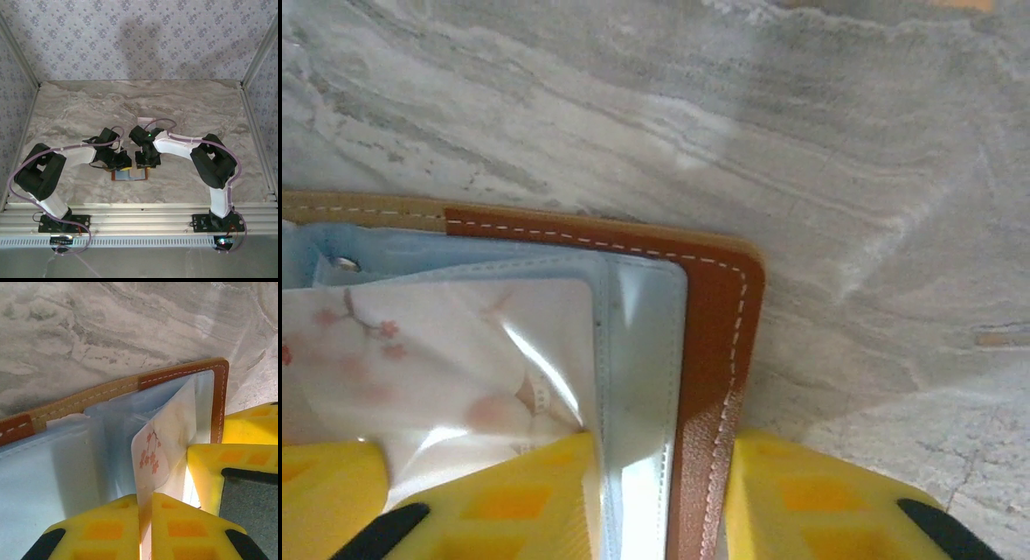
From where the picture was taken, the spot at pixel (907, 443) is about 9 centimeters away.
The distance from the spot at pixel (921, 183) to the spot at pixel (407, 65) is 8 centimeters.
In this image, the depth of the spot at pixel (407, 65) is roughly 7 centimeters.
The range from the camera to the spot at pixel (340, 369) is 9 centimeters.
The camera sees the spot at pixel (726, 236) at a depth of 8 centimeters.
The z-distance from the camera to the spot at pixel (565, 425) is 9 centimeters.
